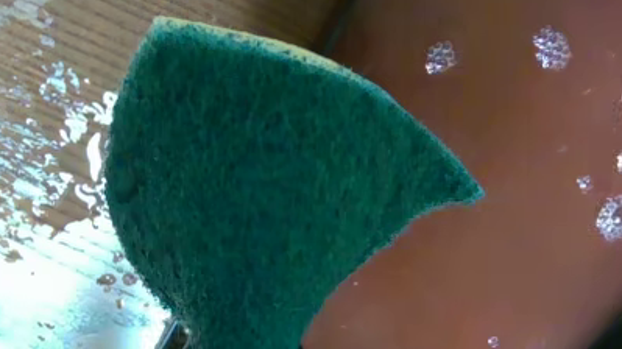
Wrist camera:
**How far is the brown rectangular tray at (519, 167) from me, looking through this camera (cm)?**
Roughly 20.7 cm from the viewpoint.

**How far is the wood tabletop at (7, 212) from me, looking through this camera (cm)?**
Roughly 18.8 cm from the viewpoint.

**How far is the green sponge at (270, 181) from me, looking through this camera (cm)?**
Roughly 7.6 cm from the viewpoint.

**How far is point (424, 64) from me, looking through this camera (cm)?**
Roughly 18.5 cm from the viewpoint.

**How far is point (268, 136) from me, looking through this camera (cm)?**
Roughly 7.6 cm from the viewpoint.

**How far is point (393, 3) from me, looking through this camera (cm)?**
Roughly 17.4 cm from the viewpoint.

